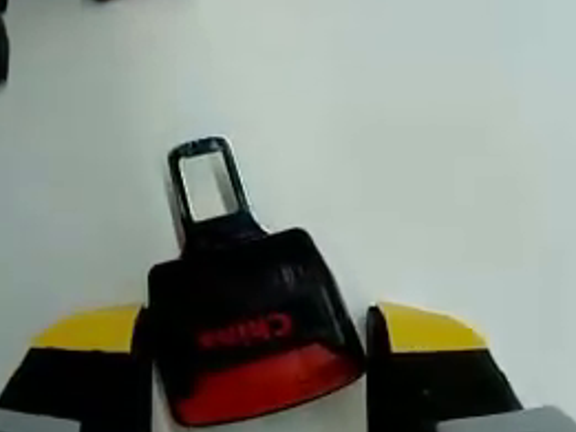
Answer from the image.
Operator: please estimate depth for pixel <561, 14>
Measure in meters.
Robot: It's 0.205 m away.
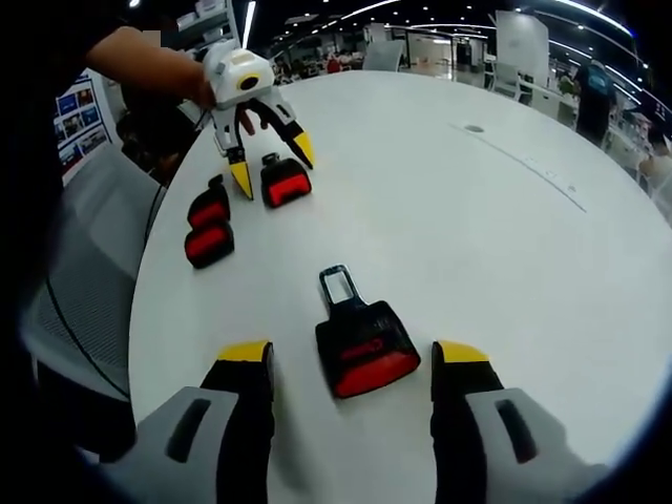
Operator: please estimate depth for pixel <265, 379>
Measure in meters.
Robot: It's 0.074 m away.
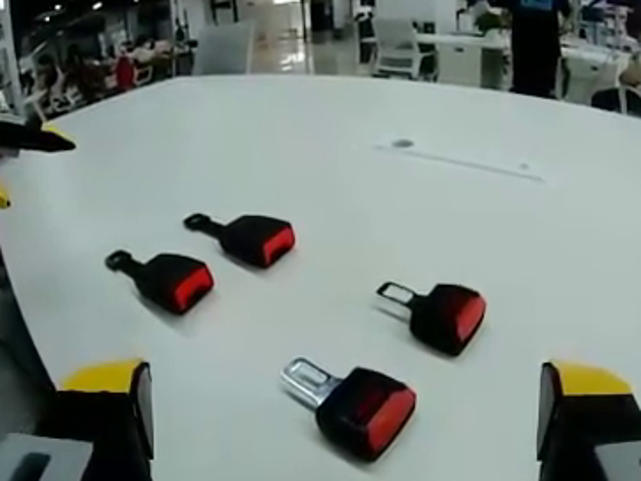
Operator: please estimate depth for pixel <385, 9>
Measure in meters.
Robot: It's 4.778 m away.
